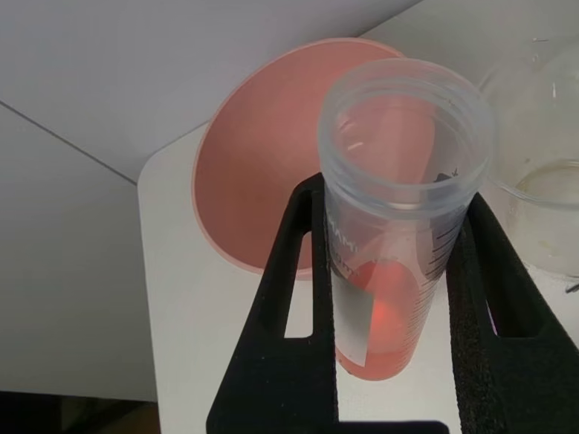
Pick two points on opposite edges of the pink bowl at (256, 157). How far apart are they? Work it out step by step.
Real size ≈ 14.2 cm
Opposite edges: (208, 239), (338, 38)
Apparent size = √((338 - 208)² + (239 - 38)²) = 239 px
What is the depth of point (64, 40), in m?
0.313
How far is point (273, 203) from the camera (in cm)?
33.1
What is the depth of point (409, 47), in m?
0.369
